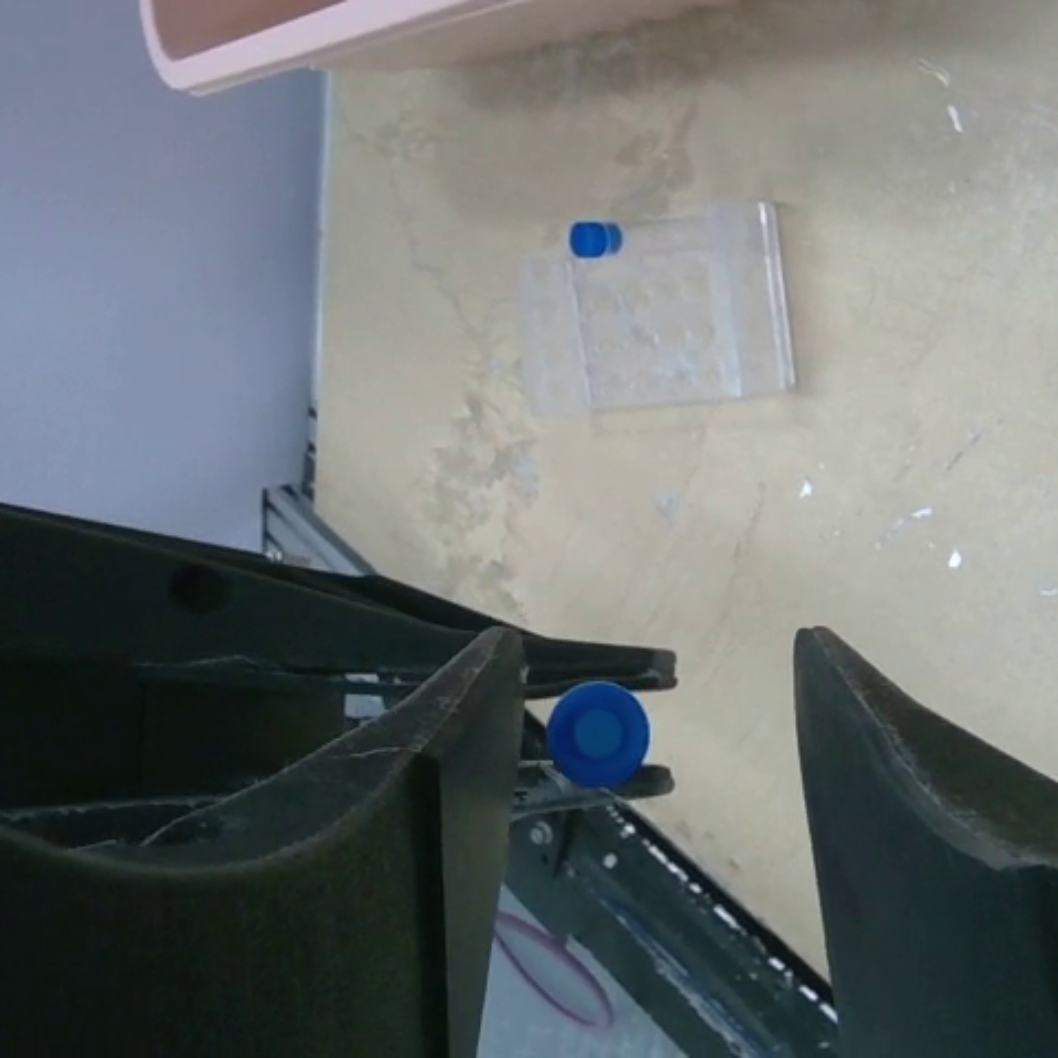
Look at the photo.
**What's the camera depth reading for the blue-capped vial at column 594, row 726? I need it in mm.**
160 mm.

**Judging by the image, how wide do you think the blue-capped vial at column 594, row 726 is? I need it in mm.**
17 mm.

